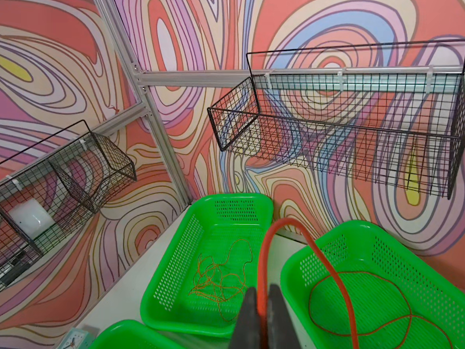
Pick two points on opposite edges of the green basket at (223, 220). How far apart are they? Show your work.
Real span: about 37.4 cm
Edge pixels: (179, 332), (246, 194)
Span in pixels = sqrt((246 - 179)^2 + (332 - 194)^2) = 153 px
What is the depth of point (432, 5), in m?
0.39
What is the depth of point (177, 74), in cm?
70.6
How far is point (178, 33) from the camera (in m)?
0.67
